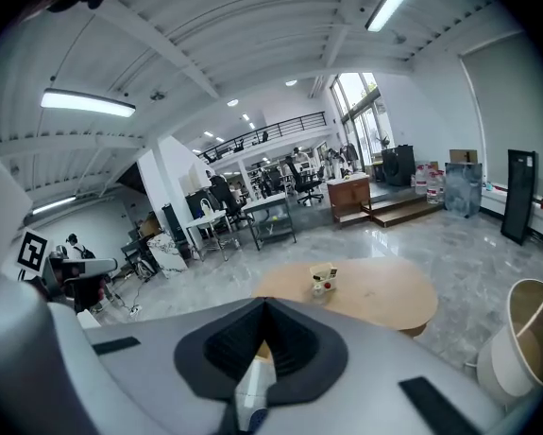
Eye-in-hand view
Operator: For this image, determine the depth of point column 330, row 189.
Robot: 2.27 m
Operator: Next, the distance between point column 232, row 276 and point column 202, row 269.
Robot: 0.81 m
Operator: Estimate depth: point column 155, row 301.
Robot: 1.62 m
Operator: What's the z-distance of point column 161, row 128 from the camera?
Robot: 2.09 m
Operator: What's the as-the-crow-flies distance from point column 161, row 128 to point column 177, row 153?
Robot: 1.97 m
Operator: Please report the distance between the lens and point column 177, row 153.
Robot: 3.84 m
Operator: Which of point column 202, row 269 and point column 368, row 307 is at the front, depth-wise?
Robot: point column 368, row 307
Operator: quick q: point column 232, row 276 under 0.86 m from the cam? Write 1 for yes and 0 for no.
Robot: 0
